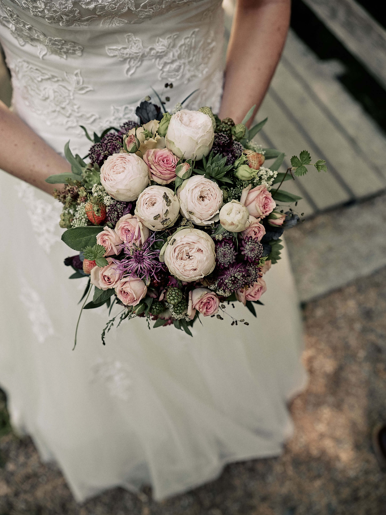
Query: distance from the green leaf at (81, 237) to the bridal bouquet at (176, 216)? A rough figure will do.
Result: 13 cm
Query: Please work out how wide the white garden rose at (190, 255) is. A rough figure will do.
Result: 6 cm
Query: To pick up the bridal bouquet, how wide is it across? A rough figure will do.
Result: 29 cm
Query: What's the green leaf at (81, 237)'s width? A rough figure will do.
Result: 3 cm
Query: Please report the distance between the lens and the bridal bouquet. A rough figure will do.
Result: 70 cm
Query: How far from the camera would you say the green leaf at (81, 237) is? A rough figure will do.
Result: 73 cm
